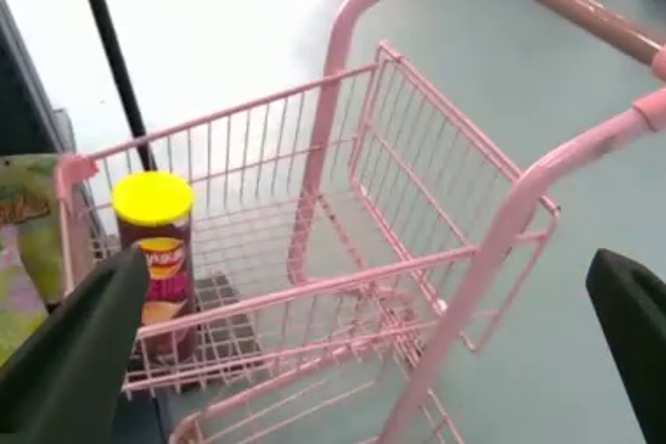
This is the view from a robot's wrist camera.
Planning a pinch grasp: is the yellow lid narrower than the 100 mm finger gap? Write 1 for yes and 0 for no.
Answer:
1
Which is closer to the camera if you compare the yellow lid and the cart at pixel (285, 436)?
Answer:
The yellow lid
